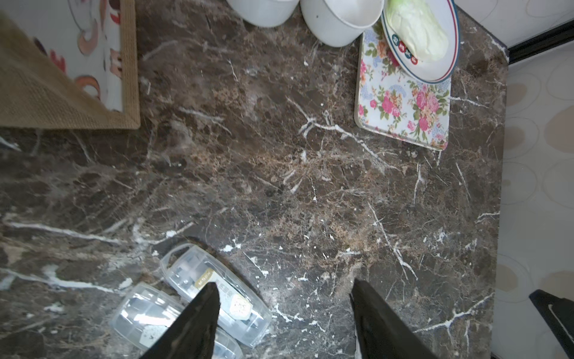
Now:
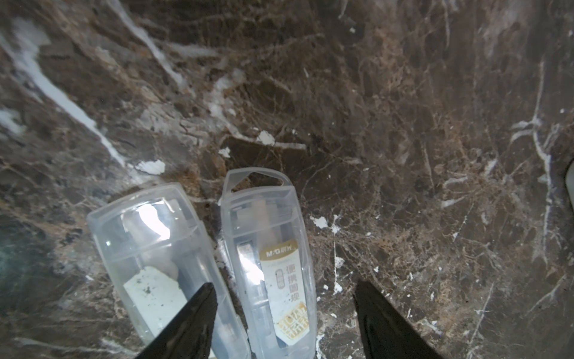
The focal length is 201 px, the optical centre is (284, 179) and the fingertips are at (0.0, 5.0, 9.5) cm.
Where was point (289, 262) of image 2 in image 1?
[214, 279]
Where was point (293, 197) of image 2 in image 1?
[197, 250]
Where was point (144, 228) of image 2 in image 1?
[135, 311]
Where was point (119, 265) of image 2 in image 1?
[133, 334]
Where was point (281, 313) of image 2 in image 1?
[229, 306]
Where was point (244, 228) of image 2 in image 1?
[181, 279]
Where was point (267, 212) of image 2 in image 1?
[189, 265]
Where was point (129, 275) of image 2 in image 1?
[139, 336]
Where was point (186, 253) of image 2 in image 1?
[162, 309]
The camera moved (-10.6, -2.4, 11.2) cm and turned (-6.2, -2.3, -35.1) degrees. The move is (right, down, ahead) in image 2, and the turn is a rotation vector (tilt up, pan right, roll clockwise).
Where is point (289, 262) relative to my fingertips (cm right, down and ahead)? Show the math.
Same point in image 1: (214, 279)
Lens distortion: small
With the camera's turn undone = (214, 279) rotated by (6.2, 2.3, 35.1) degrees = (189, 201)
Shift in x = 189 - 289 = -100 px
Pixels from centre = 189 - 284 = -95 px
Depth = (focal length · move right - pixels from centre · move ahead) / shift = (201 · (-10.6) - (-95) · 11.2) / (-100) = (-2130.6 - (-1064)) / (-100) = -1066.6 / (-100) = 10.7 cm
Right of the camera ≈ 0.3 cm
Down from the camera ≈ 4.1 cm
From the fingertips = (right, down, depth) - fingertips = (0.3, 4.1, 10.7) - (0.0, 5.0, 9.5) = (0.3, -0.9, 1.2) cm
Would the fingertips close on that exact spot? maybe
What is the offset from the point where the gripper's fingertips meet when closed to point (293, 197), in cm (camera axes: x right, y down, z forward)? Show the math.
Same point in image 1: (197, 250)
Lens distortion: small
With the camera's turn undone = (197, 250) rotated by (6.2, 2.3, 35.1) degrees = (190, 169)
Shift in x = 190 - 293 = -103 px
Pixels from centre = 190 - 284 = -94 px
Depth = (focal length · move right - pixels from centre · move ahead) / shift = (201 · (-10.6) - (-94) · 11.2) / (-103) = (-2130.6 - (-1052.8)) / (-103) = -1077.8 / (-103) = 10.5 cm
Right of the camera = (x - centre x) · depth / focal length = (293 - 284) · 10.5 / 201 = 0.5 cm
Down from the camera = (y - centre y) · depth / focal length = (197 - 179) · 10.5 / 201 = 0.9 cm
From the fingertips = (right, down, depth) - fingertips = (0.5, 0.9, 10.5) - (0.0, 5.0, 9.5) = (0.5, -4.1, 1.0) cm
Would the fingertips close on that exact spot? no
